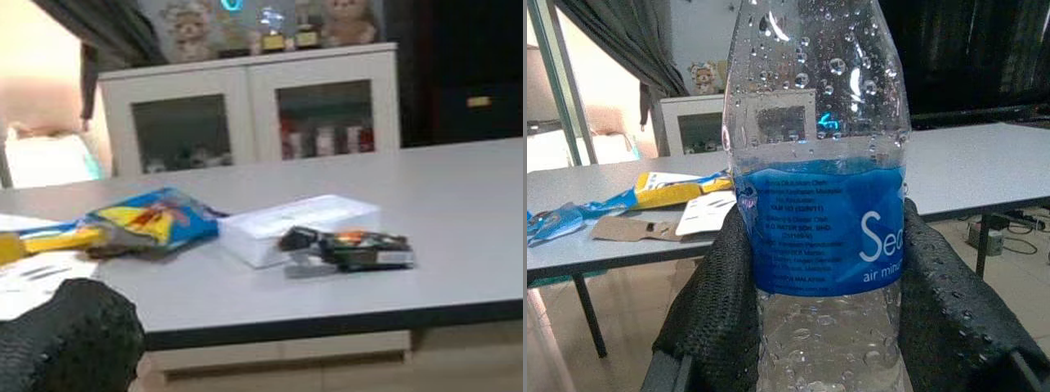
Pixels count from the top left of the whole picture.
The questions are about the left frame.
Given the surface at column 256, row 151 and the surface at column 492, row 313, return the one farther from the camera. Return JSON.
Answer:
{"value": "surface at column 256, row 151"}
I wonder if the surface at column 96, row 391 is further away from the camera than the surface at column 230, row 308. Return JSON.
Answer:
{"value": false}
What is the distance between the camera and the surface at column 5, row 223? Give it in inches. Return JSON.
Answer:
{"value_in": 29.4}
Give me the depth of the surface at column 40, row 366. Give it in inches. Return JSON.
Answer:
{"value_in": 2.8}
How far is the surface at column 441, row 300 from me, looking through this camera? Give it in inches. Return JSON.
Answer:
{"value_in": 19.1}
